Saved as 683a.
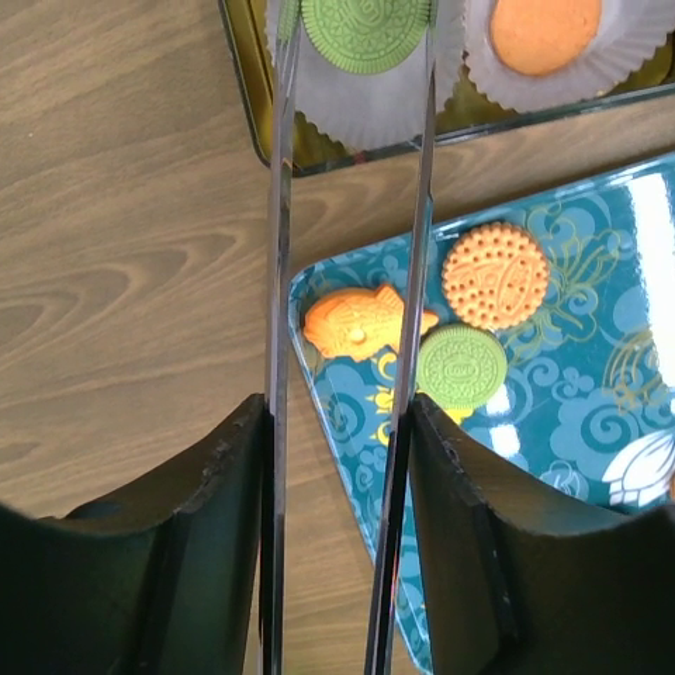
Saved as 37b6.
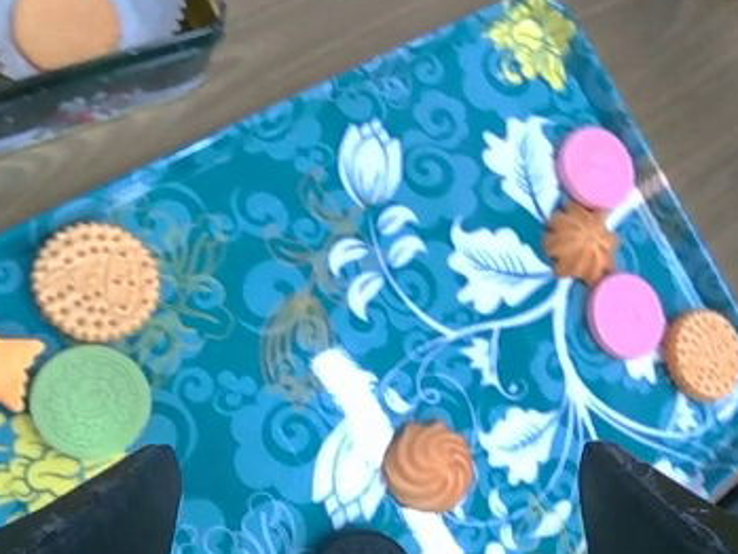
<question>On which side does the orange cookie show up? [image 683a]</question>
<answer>Right</answer>
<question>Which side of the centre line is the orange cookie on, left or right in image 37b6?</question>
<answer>Left</answer>
